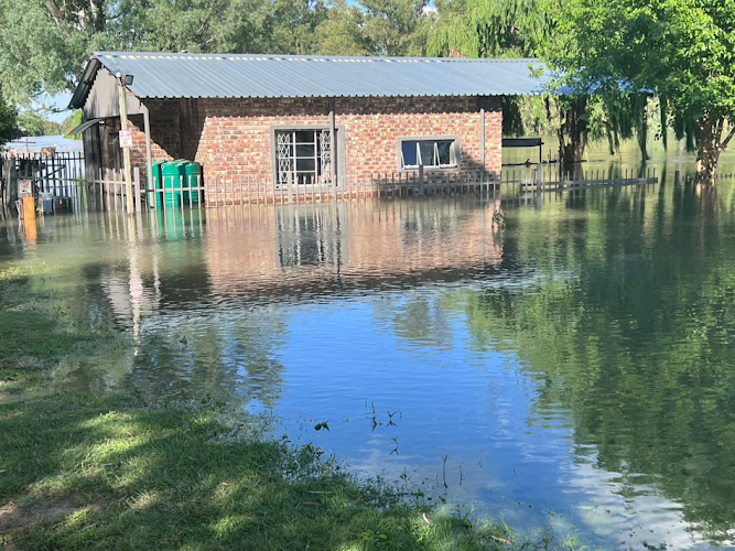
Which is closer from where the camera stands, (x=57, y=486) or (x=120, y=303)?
(x=57, y=486)

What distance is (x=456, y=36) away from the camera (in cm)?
4419

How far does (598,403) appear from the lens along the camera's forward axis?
753cm

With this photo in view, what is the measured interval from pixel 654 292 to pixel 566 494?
7.15m

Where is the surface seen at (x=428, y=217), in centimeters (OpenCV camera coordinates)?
(163, -155, 2293)

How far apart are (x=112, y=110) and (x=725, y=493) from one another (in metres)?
27.4

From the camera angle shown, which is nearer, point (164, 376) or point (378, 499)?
point (378, 499)

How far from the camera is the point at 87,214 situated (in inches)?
988

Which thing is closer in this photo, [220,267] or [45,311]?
[45,311]

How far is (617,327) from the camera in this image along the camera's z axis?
10260 millimetres

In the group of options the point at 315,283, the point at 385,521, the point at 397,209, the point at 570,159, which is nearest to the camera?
the point at 385,521

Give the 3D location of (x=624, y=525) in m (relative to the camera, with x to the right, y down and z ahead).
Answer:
(1.59, 1.55, 5.29)

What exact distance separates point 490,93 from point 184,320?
22318mm

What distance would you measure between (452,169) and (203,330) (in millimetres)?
22486

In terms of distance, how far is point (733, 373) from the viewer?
8381mm

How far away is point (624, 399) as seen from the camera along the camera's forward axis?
25.0 ft

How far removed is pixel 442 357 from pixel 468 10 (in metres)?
37.9

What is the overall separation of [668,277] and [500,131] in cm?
2043

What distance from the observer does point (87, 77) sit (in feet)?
104

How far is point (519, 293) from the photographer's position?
12399 mm

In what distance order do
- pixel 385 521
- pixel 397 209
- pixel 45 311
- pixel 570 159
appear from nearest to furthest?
pixel 385 521 < pixel 45 311 < pixel 397 209 < pixel 570 159

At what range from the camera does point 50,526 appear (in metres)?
5.17

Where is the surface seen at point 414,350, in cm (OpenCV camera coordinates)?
(53, 84, 950)
